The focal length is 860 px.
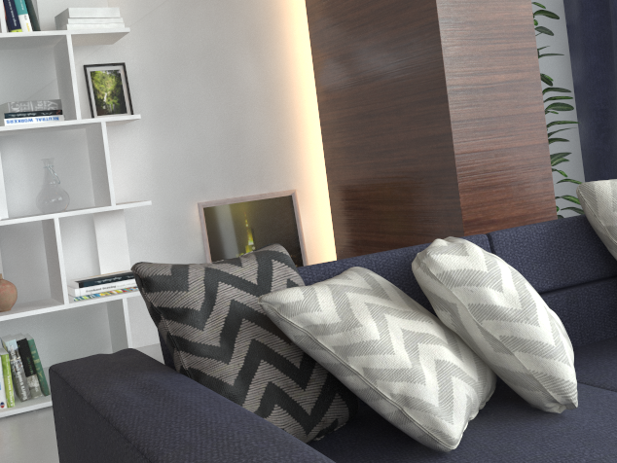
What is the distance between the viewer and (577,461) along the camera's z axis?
4.45 feet

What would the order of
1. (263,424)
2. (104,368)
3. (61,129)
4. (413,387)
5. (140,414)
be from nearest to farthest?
1. (263,424)
2. (140,414)
3. (413,387)
4. (104,368)
5. (61,129)

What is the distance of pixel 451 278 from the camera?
63.8 inches

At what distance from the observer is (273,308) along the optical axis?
152 centimetres

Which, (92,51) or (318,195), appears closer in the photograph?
(92,51)

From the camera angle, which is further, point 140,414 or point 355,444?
point 355,444

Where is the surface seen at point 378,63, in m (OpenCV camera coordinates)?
(0.29, -0.70, 3.54)

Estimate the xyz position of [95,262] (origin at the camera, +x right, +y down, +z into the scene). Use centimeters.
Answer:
(-92, 13, 376)

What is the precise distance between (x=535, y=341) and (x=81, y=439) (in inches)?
32.5

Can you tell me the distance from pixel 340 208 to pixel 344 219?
6 centimetres

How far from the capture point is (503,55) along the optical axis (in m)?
3.26

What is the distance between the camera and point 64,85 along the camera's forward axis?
3518 millimetres

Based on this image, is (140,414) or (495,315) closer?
(140,414)

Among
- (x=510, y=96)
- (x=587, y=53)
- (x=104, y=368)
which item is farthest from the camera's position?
(x=587, y=53)

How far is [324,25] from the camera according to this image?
390 cm

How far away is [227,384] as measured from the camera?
1.47 metres

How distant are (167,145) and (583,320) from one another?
2273 millimetres

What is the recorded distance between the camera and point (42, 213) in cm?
361

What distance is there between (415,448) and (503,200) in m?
1.92

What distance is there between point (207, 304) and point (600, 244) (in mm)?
1147

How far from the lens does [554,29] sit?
4716 mm

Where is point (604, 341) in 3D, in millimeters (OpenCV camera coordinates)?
(726, 269, 2128)

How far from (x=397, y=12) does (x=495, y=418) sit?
2129mm
